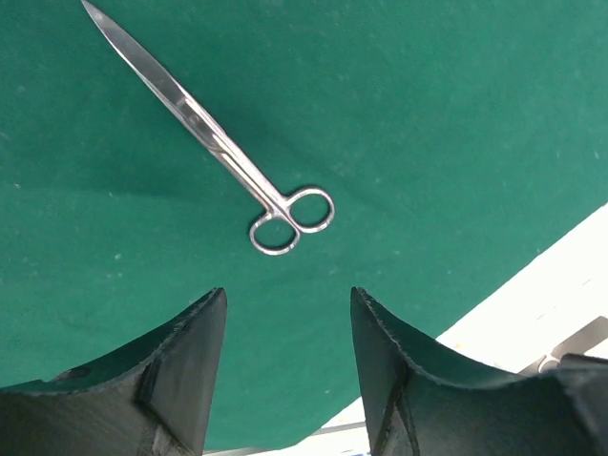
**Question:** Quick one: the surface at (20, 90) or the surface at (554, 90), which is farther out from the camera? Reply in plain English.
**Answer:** Looking at the surface at (554, 90) and the surface at (20, 90), the one further back is the surface at (554, 90).

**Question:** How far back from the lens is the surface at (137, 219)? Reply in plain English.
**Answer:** The photo places the surface at (137, 219) at a depth of 0.173 m.

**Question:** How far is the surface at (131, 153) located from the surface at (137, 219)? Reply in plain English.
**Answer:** The straight-line distance between the surface at (131, 153) and the surface at (137, 219) is 0.034 m.

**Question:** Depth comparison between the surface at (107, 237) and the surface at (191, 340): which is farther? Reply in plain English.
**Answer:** Between the surface at (107, 237) and the surface at (191, 340), the object deeper in the scene is the surface at (107, 237).

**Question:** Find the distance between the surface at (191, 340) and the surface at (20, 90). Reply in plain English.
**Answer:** The surface at (191, 340) and the surface at (20, 90) are 0.105 m apart.

